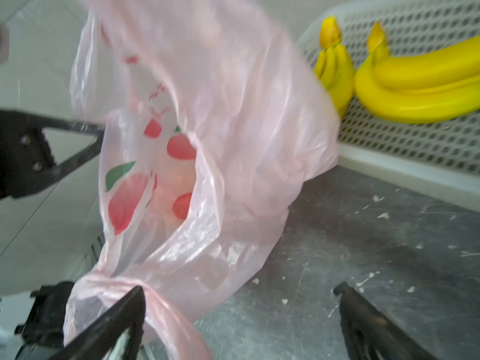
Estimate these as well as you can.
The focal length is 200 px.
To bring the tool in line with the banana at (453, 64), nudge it right.
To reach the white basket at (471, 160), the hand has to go right.
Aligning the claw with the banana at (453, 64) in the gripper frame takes 21.9 cm right and 9.5 cm up.
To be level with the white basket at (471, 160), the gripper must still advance 16.2 cm.
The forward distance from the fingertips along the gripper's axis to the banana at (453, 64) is 18.3 cm.
